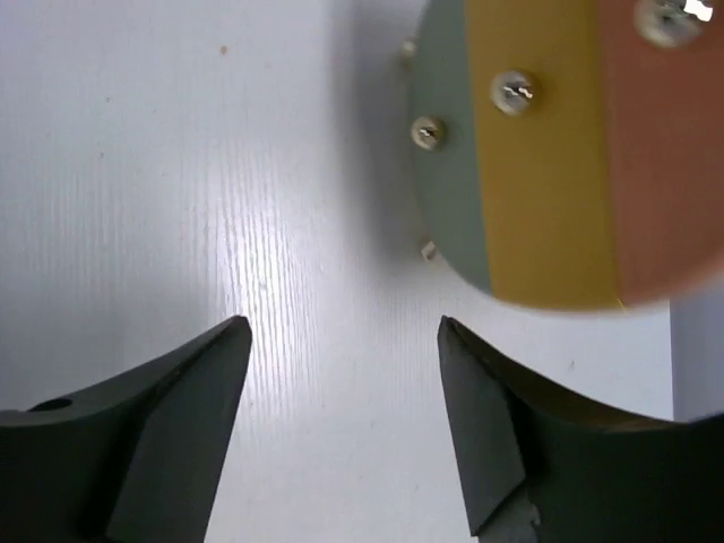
Q: Give the depth of point (104, 402) relative to the camera. I need it in millimeters.
A: 77 mm
Q: Guess how far point (174, 360) is from the lens. I need it in millimeters.
A: 102 mm
Q: How far does the camera sit from point (136, 155)? I need it in millimeters.
A: 267 mm
Q: Give me the direct distance from point (136, 155) to point (482, 487). I need it in millimeters.
A: 264 mm
